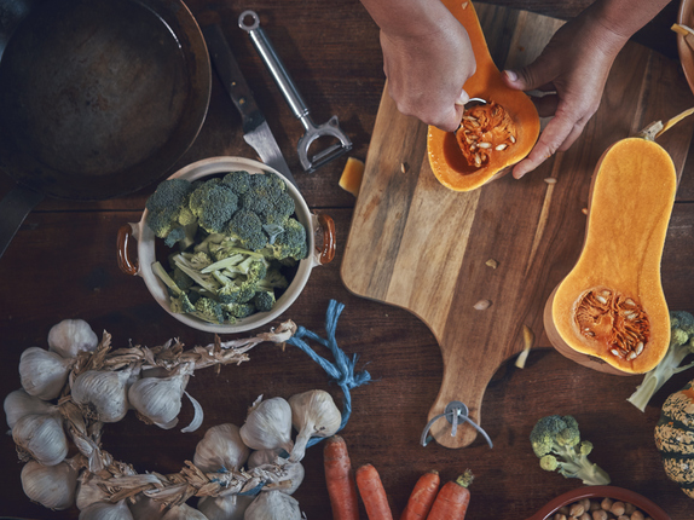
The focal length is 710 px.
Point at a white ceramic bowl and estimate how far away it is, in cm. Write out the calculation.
Pixel: (210, 168)
Endpoints: (119, 255), (334, 238)
Apparent size = √((334 − 119)² + (255 − 238)²) = 216 px
Real size ≈ 20.6 cm
Distance from the camera = focal length × real size ÷ apparent size = 710 × 20.6 ÷ 216 = 67.7 cm
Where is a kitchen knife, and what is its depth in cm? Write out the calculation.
Pixel: (244, 102)
Endpoints: (206, 26), (294, 185)
Apparent size = √((294 − 206)² + (185 − 26)²) = 182 px
Real size ≈ 18.7 cm
Distance from the camera = focal length × real size ÷ apparent size = 710 × 18.7 ÷ 182 = 73.0 cm
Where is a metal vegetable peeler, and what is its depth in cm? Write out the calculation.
Pixel: (295, 100)
Endpoints: (243, 11), (331, 160)
Apparent size = √((331 − 243)² + (160 − 11)²) = 173 px
Real size ≈ 17.9 cm
Distance from the camera = focal length × real size ÷ apparent size = 710 × 17.9 ÷ 173 = 73.5 cm
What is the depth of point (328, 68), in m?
0.752
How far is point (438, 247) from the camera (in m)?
0.734
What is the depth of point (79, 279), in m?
0.752
